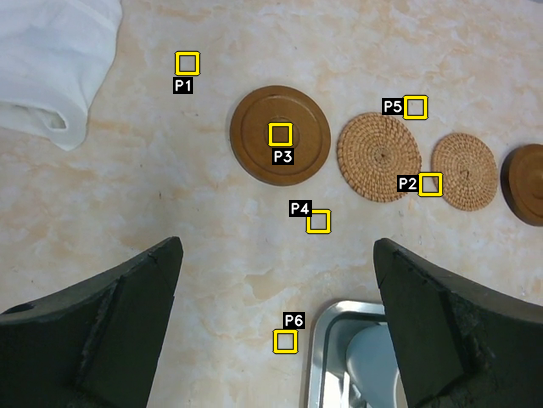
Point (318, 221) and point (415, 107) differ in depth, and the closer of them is point (318, 221).
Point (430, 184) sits 39.7cm from the camera.
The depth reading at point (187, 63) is 34.9cm.
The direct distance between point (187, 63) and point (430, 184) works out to 31.1cm.
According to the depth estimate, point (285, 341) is 32.6cm from the camera.
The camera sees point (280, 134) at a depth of 35.4cm.
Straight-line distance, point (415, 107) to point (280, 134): 18.4cm.
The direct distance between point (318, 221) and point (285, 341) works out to 12.6cm.
